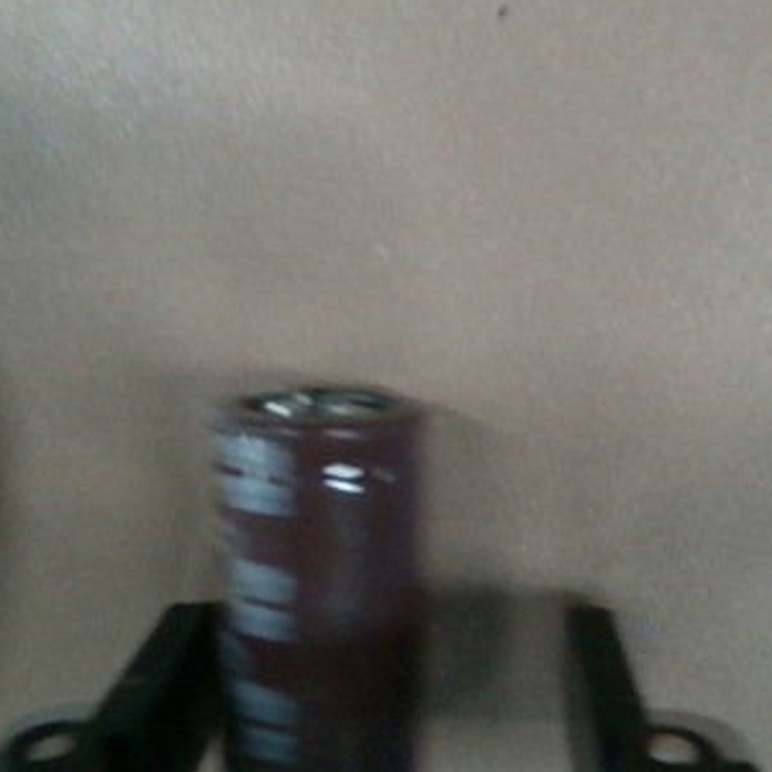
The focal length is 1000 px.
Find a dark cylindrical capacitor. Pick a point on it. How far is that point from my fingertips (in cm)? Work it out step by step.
Where the fingertips would meet: pixel (386, 689), depth: about 16.4 cm
Dark cylindrical capacitor: pixel (316, 624), depth: about 13.0 cm
Ahead = object depth - fingertip depth = 13.0 - 16.4 = -3.4 cm
Right of the fingertips: about -0.7 cm
Down from the fingertips: about -2.1 cm
Total distance = sqrt(ahead^2 + right^2 + down^2) = sqrt((-3.4)^2 + (-0.7)^2 + (-2.1)^2) = 4.1 cm
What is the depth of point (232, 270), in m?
0.152
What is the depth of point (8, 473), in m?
0.155
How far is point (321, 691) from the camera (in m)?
0.132
